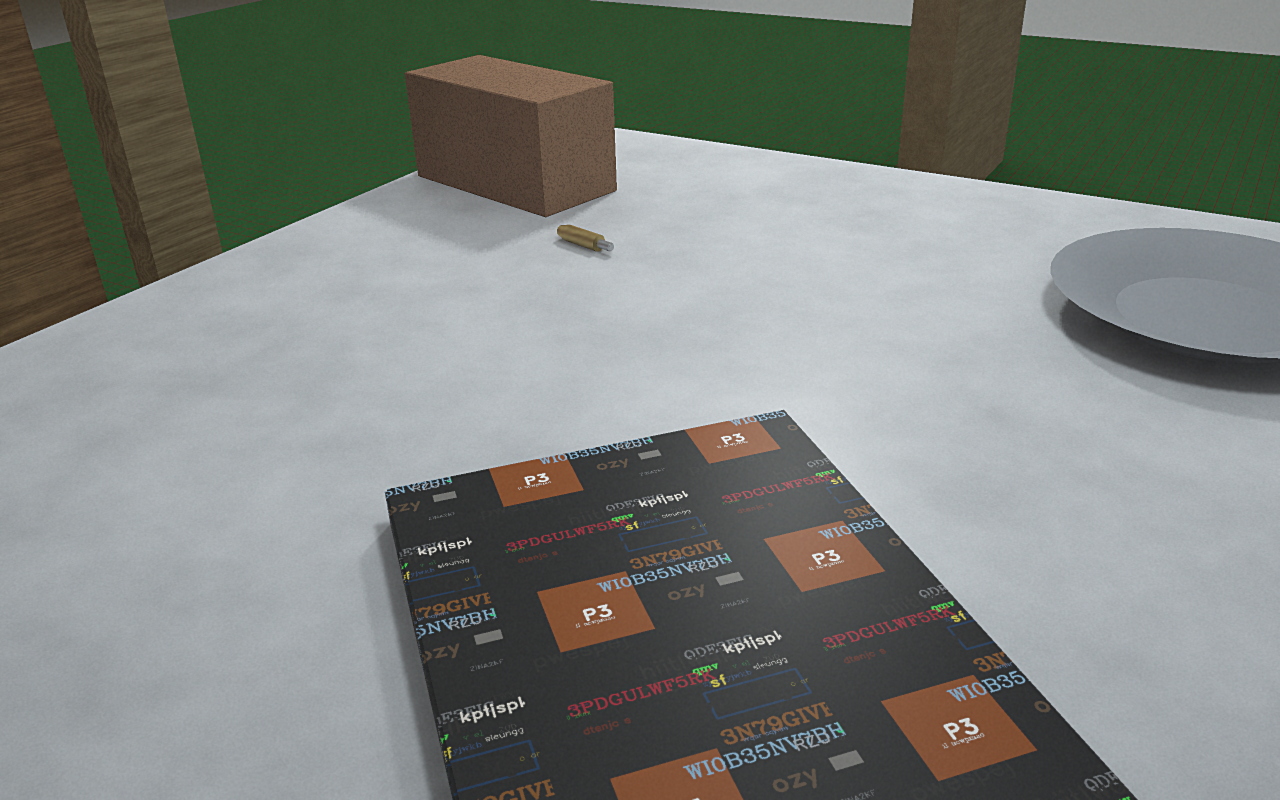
1. Find the distance between point (610, 110) and the camera. No need to be exact.
724 mm.
2. What depth does the camera see the box at (514, 132) at? No need to be exact.
700 mm.
3. How far off is the plug at (584, 238) from whoever took this picture? No need to be exact.
657 mm.
4. How far is the plug at (584, 238) away from the box at (514, 132)? No need to be exact.
99 mm.
5. Estimate how far from the lens point (535, 552) is. No need to be exact.
376 mm.
